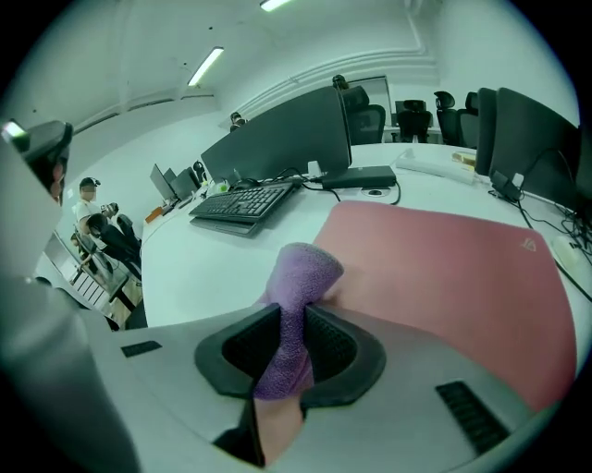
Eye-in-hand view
Query: For this image, determine the depth of the spot at (x=367, y=286).
Result: 134 millimetres
Query: Which is the more faraway one, the spot at (x=190, y=236) or the spot at (x=178, y=303)?
Result: The spot at (x=190, y=236)
Query: Which is the more distant of the spot at (x=334, y=158) and the spot at (x=280, y=304)?
Result: The spot at (x=334, y=158)
Query: From where this photo was taken, how far away is the spot at (x=235, y=297)?
Result: 174 millimetres
Query: what's the real distance the spot at (x=190, y=236) to the spot at (x=235, y=297)
Result: 348 millimetres
Query: is the camera less than 550 millimetres away from the spot at (x=200, y=221)
Result: Yes
